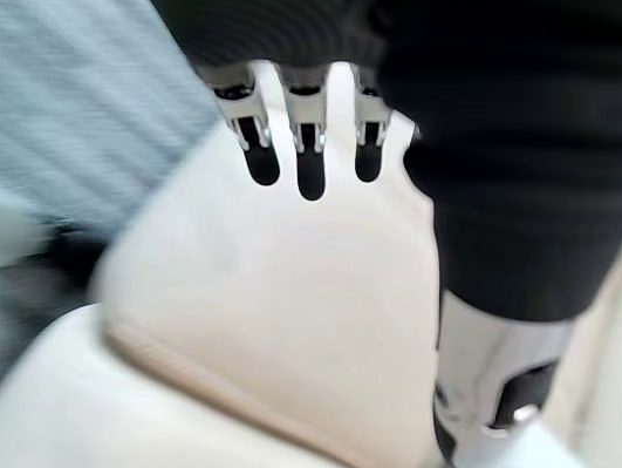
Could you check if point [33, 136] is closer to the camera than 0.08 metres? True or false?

False

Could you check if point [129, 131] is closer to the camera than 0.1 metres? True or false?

False

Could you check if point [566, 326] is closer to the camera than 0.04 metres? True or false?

False

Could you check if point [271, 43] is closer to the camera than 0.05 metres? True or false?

False

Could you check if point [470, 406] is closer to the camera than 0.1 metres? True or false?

True

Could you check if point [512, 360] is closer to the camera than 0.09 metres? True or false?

True

